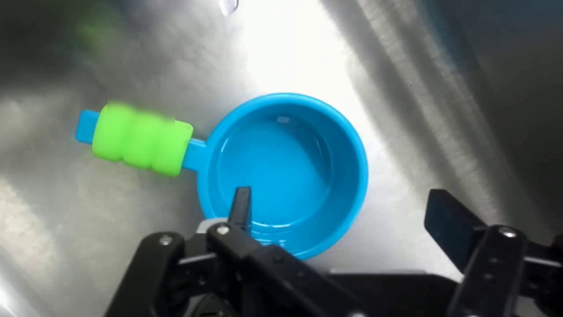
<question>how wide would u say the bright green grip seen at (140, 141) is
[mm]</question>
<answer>Probably around 35 mm.</answer>
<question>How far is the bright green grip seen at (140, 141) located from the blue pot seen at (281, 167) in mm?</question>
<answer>That's roughly 102 mm.</answer>
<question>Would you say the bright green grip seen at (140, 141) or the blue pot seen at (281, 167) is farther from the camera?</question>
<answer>The blue pot sits farther back.</answer>
